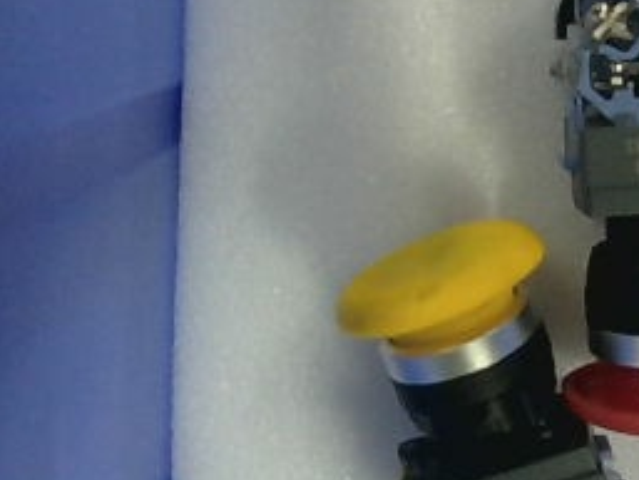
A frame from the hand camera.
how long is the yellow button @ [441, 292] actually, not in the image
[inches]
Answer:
Around 1.5 inches, longest side.
